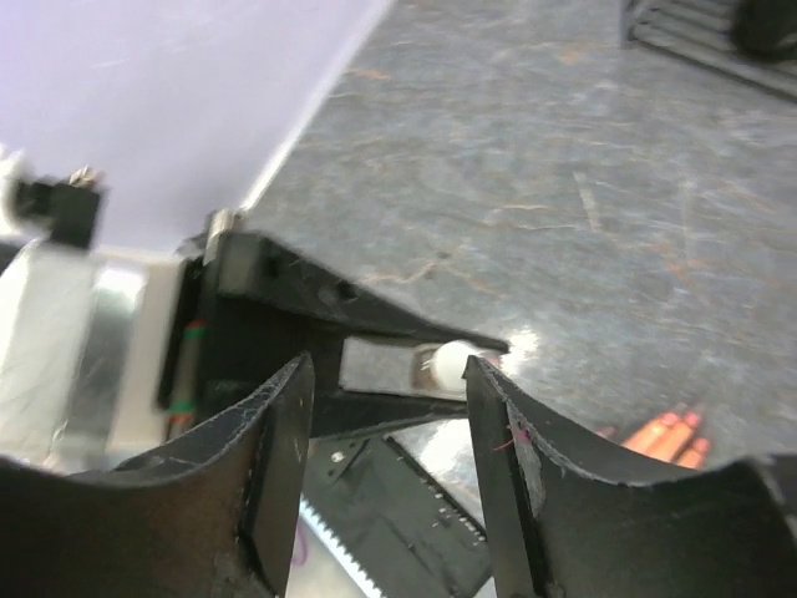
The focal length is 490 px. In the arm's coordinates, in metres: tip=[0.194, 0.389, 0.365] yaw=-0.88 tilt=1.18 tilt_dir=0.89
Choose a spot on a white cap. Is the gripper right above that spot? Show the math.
White cap: at (450, 360)
Spot straight below the gripper: (438, 381)
Error right in the image: about 0.006 m
Error up in the image: about 0.007 m
Image right, in the arm's axes = (cos(yaw), sin(yaw)) = (cos(-0.88), sin(-0.88)) = (0.637, -0.771)
Image up, in the arm's axes = (-sin(yaw), cos(yaw)) = (0.771, 0.637)
Move = error right * image right + error up * image up = 0.006 * (0.637, -0.771) + 0.007 * (0.771, 0.637) = (0.009, 0.000) m
New position = tip + move = (0.194, 0.389) + (0.009, 0.000) = (0.203, 0.389) m
Length of the move = sqrt(0.009^2 + 0.000^2) = 0.009 m
Lined up (within 0.02 m)? 0.009 < 0.02, so yes
